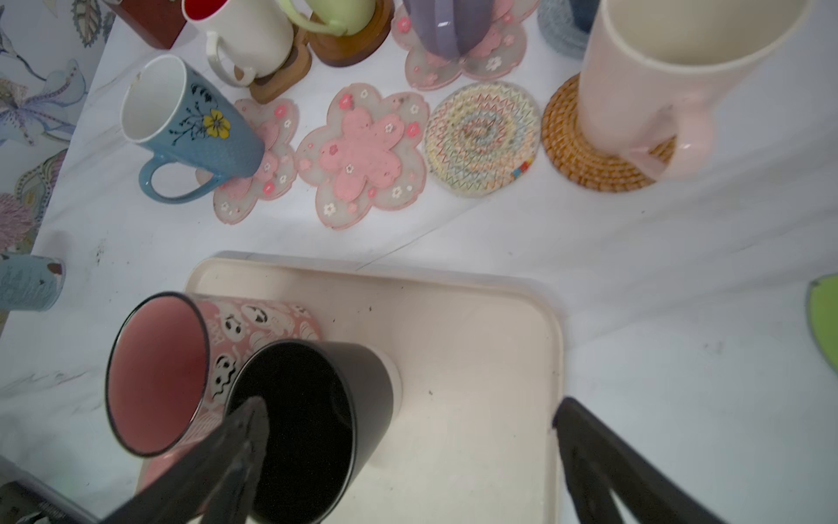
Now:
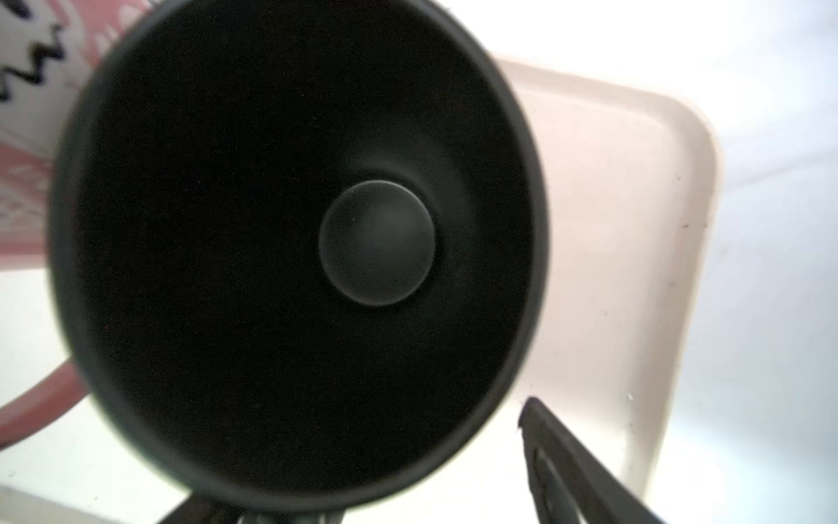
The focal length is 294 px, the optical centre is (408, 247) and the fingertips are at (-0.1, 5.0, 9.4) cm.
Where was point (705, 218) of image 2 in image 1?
[561, 368]
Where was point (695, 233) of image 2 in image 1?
[558, 378]
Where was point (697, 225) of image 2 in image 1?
[557, 373]
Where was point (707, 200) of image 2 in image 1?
[560, 355]
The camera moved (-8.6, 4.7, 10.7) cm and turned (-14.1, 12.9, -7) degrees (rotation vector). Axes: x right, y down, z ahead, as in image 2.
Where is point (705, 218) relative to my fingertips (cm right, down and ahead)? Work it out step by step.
In image 1: (561, 368)
Lens distortion: small
Without the rotation = (561, 368) rotated by (14.1, -12.9, 7) degrees = (468, 295)
Parallax in x = 468 - 705 = -237 px
Pixels from centre = 468 - 408 = 60 px
Depth = (focal length * move right - pixels from centre * move ahead) / parallax = (294 * (-8.6) - 60 * 10.7) / (-237) = (-2528.4 - 642) / (-237) = -3170.4 / (-237) = 13.4 cm
Right of the camera ~ 13.7 cm
Down from the camera ~ -1.2 cm
From the fingertips = (right, down, depth) - fingertips = (13.7, -1.2, 13.4) - (-0.1, 5.0, 9.4) = (13.8, -6.2, 4.0) cm
Would closing now pinch that exact spot? no
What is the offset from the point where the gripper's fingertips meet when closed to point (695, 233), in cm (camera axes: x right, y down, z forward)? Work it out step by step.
In image 1: (558, 378)
Lens distortion: small
Without the rotation = (558, 378) rotated by (14.1, -12.9, 7) degrees = (464, 303)
Parallax in x = 464 - 695 = -231 px
Pixels from centre = 464 - 408 = 56 px
Depth = (focal length * move right - pixels from centre * move ahead) / parallax = (294 * (-8.6) - 56 * 10.7) / (-231) = (-2528.4 - 599.2) / (-231) = -3127.6 / (-231) = 13.5 cm
Right of the camera = (x - centre x) * depth / focal length = (695 - 408) * 13.5 / 294 = 13.2 cm
Down from the camera = (y - centre y) * depth / focal length = (233 - 247) * 13.5 / 294 = -0.6 cm
From the fingertips = (right, down, depth) - fingertips = (13.2, -0.6, 13.5) - (-0.1, 5.0, 9.4) = (13.3, -5.6, 4.1) cm
Would closing now pinch that exact spot? no
